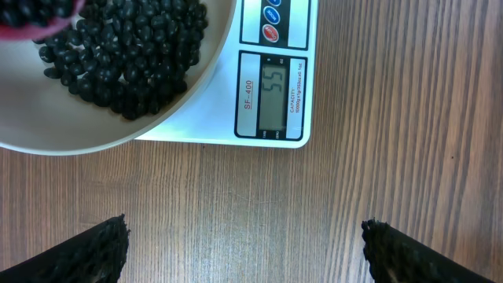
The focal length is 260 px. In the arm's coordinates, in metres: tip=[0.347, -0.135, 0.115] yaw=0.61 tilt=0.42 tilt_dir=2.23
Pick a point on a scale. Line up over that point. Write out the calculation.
Scale: at (250, 111)
Going straight down, the gripper lands at: (254, 176)
Error right in the image: about -0.003 m
Error up in the image: about 0.055 m
Image right, in the arm's axes = (cos(yaw), sin(yaw)) = (cos(0.61), sin(0.61)) = (0.820, 0.573)
Image up, in the arm's axes = (-sin(yaw), cos(yaw)) = (-0.573, 0.820)
Move = error right * image right + error up * image up = -0.003 * (0.820, 0.573) + 0.055 * (-0.573, 0.820) = (-0.034, 0.043) m
Target = tip + move = (0.347, -0.135) + (-0.034, 0.043) = (0.313, -0.092) m
Distance to move = sqrt((-0.034)^2 + 0.043^2) = 0.055 m
Lined up before the move (within 0.02 m)? 0.055 >= 0.02, so no
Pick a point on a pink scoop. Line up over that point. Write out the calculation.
Pink scoop: at (30, 31)
Going straight down, the gripper lands at: (254, 176)
Error right in the image: about -0.151 m
Error up in the image: about 0.103 m
Image right, in the arm's axes = (cos(yaw), sin(yaw)) = (cos(0.61), sin(0.61)) = (0.820, 0.573)
Image up, in the arm's axes = (-sin(yaw), cos(yaw)) = (-0.573, 0.820)
Move = error right * image right + error up * image up = -0.151 * (0.820, 0.573) + 0.103 * (-0.573, 0.820) = (-0.183, -0.002) m
Target = tip + move = (0.347, -0.135) + (-0.183, -0.002) = (0.164, -0.137) m
Distance to move = sqrt((-0.183)^2 + (-0.002)^2) = 0.183 m
Lined up before the move (within 0.02 m)? 0.183 >= 0.02, so no
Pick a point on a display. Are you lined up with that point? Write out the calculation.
Display: at (271, 120)
Going straight down, the gripper lands at: (254, 176)
Error right in the image: about 0.014 m
Error up in the image: about 0.048 m
Image right, in the arm's axes = (cos(yaw), sin(yaw)) = (cos(0.61), sin(0.61)) = (0.820, 0.573)
Image up, in the arm's axes = (-sin(yaw), cos(yaw)) = (-0.573, 0.820)
Move = error right * image right + error up * image up = 0.014 * (0.820, 0.573) + 0.048 * (-0.573, 0.820) = (-0.016, 0.047) m
Target = tip + move = (0.347, -0.135) + (-0.016, 0.047) = (0.331, -0.088) m
Distance to move = sqrt((-0.016)^2 + 0.047^2) = 0.050 m
Lined up (within 0.02 m)? 0.050 >= 0.02, so no
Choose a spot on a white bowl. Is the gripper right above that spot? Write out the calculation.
White bowl: at (53, 125)
Going straight down, the gripper lands at: (254, 176)
Error right in the image: about -0.118 m
Error up in the image: about 0.040 m
Image right, in the arm's axes = (cos(yaw), sin(yaw)) = (cos(0.61), sin(0.61)) = (0.820, 0.573)
Image up, in the arm's axes = (-sin(yaw), cos(yaw)) = (-0.573, 0.820)
Move = error right * image right + error up * image up = -0.118 * (0.820, 0.573) + 0.040 * (-0.573, 0.820) = (-0.120, -0.035) m
Target = tip + move = (0.347, -0.135) + (-0.120, -0.035) = (0.227, -0.170) m
Distance to move = sqrt((-0.120)^2 + (-0.035)^2) = 0.125 m
Lined up (within 0.02 m)? 0.125 >= 0.02, so no
